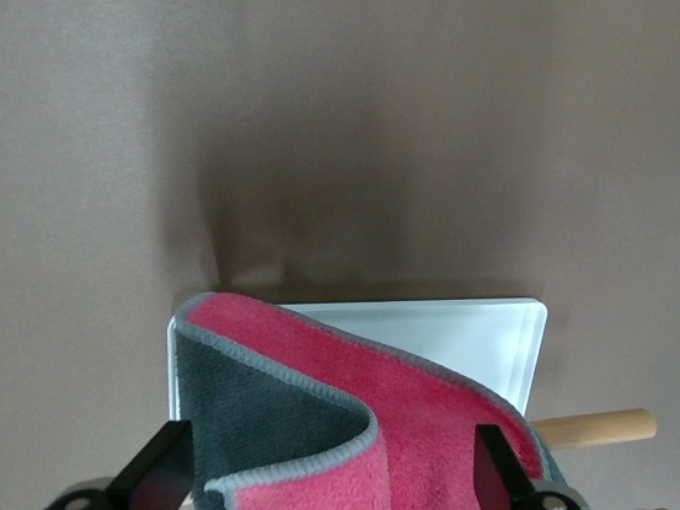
am I lined up on the flat white tray at <485, 338> to within 41 millimetres
Options: No | Yes
Answer: No
Report the distance the flat white tray at <485, 338> lies ahead of the fingertips along the gripper's heading.
Options: 49 millimetres | 153 millimetres | 270 millimetres | 87 millimetres
Answer: 153 millimetres
